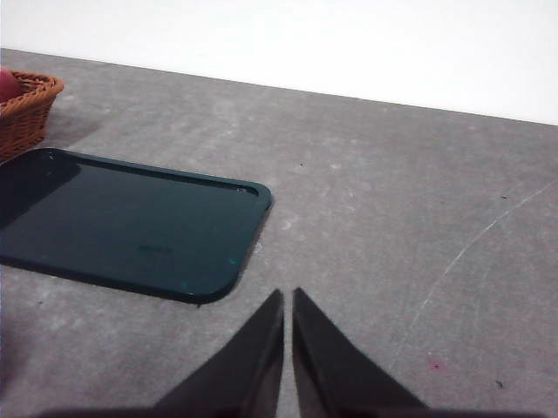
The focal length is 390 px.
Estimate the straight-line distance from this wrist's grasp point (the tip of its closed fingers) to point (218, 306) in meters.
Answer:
0.16

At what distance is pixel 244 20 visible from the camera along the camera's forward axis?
669 millimetres

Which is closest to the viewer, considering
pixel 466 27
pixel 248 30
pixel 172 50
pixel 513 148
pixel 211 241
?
pixel 211 241

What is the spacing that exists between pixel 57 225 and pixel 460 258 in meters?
0.34

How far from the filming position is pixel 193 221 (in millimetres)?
344

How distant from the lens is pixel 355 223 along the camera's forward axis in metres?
0.37

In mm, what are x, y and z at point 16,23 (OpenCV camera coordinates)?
(-523, -359, 757)

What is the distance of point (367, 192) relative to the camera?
0.42 metres

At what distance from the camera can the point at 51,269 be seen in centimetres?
28.2

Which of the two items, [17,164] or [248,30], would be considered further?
[248,30]

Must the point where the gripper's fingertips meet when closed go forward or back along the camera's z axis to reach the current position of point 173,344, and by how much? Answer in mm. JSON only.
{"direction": "forward", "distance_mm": 120}

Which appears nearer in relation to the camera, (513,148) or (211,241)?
(211,241)

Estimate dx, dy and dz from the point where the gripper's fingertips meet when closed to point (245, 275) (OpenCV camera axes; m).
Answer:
(-0.032, 0.022, 0.175)

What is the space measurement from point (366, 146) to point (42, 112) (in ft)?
1.26

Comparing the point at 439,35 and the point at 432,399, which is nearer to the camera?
the point at 432,399

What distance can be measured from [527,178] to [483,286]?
23.5 cm

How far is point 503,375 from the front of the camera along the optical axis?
24.1 cm

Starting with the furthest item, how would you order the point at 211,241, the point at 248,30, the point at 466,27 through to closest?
1. the point at 248,30
2. the point at 466,27
3. the point at 211,241

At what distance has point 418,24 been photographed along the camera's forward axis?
2.030 ft

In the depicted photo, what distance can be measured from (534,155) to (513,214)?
0.617 feet

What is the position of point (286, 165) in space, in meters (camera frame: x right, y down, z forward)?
(0.000, -0.050, 0.458)

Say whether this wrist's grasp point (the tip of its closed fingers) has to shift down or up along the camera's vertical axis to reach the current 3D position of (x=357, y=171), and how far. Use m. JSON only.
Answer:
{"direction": "up", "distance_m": 0.073}

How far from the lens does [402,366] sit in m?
0.24

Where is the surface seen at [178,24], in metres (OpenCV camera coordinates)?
(-0.190, -0.323, 0.696)

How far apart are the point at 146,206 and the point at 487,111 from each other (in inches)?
22.72

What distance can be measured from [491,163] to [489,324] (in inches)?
11.53

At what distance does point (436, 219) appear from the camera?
38.5 centimetres
